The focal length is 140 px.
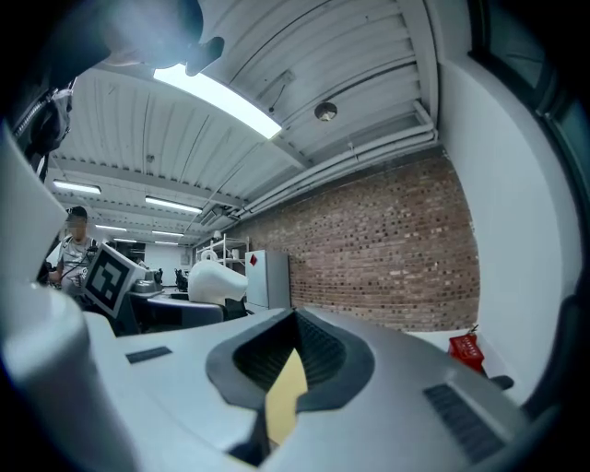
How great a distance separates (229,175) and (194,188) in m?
0.846

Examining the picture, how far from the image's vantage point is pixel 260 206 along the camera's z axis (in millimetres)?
2607

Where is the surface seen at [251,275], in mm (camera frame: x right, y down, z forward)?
(-701, 566, 2029)

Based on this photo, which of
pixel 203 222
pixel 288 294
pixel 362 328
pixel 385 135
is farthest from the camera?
pixel 203 222

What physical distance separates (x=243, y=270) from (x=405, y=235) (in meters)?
3.226

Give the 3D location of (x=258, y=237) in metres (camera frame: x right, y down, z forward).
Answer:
(-0.835, -0.015, 2.945)

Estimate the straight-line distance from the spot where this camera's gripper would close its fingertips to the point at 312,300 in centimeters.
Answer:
209.3

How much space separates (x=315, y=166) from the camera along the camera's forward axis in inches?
65.87

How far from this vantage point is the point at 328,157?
1.920m

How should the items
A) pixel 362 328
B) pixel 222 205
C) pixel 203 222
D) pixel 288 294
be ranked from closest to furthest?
pixel 362 328, pixel 288 294, pixel 222 205, pixel 203 222

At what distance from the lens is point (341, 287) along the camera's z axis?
5.749 ft

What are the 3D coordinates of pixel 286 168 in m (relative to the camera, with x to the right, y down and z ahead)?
(-0.181, -1.148, 2.145)

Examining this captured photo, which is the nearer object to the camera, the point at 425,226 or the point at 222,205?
the point at 425,226

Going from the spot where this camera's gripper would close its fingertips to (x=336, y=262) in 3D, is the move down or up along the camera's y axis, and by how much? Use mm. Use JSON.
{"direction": "down", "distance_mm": 275}

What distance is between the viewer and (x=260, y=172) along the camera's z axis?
2192 millimetres

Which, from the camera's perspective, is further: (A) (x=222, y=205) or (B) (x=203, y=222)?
(B) (x=203, y=222)

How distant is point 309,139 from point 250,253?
182.4 cm

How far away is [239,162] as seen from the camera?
1864 mm

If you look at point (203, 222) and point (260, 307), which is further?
point (203, 222)

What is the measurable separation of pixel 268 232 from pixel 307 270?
45.00 inches

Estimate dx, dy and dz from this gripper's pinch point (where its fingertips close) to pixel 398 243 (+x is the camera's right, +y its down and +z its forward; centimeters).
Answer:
(116.1, 1.2, 127.8)

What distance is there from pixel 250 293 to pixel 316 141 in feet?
7.808

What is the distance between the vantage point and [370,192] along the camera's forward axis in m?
1.630

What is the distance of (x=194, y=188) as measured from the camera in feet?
7.264

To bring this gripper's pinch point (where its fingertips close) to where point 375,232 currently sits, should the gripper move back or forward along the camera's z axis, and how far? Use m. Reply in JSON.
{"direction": "forward", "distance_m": 1.454}

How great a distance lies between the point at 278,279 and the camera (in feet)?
6.729

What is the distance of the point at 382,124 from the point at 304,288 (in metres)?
2.503
